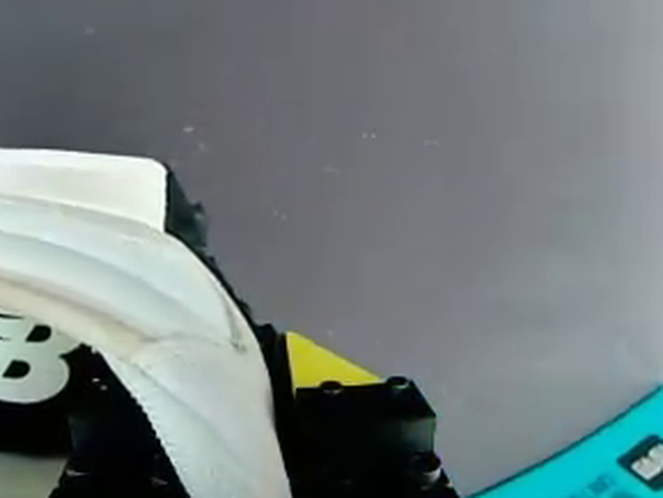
The point at <430, 125> is at a depth of 23.9 cm.
The camera sees the point at <47, 237> at a depth of 7.1 cm.
In this image, the depth of the point at <489, 125> is roughly 25.1 cm.
The point at <198, 131> sits 20.3 cm from the camera.
Depth-wise, of the point at <650, 216> and the point at <14, 19>, the nearer is the point at <14, 19>.
The point at <336, 173> sits 22.9 cm from the camera.
